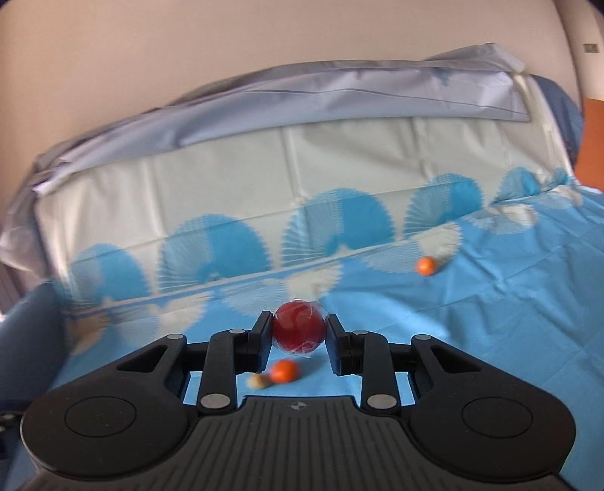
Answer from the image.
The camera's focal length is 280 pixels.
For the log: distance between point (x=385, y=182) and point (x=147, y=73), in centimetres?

About 71.1 centimetres, straight-line.

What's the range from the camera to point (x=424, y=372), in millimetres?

I'd estimate 71 millimetres.

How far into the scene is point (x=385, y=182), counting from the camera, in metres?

About 0.612 metres from the camera.

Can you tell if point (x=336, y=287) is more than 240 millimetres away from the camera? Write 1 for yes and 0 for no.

1

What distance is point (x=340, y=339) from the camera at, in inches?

4.0 inches from the camera.

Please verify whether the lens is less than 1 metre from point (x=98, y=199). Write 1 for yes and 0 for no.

1

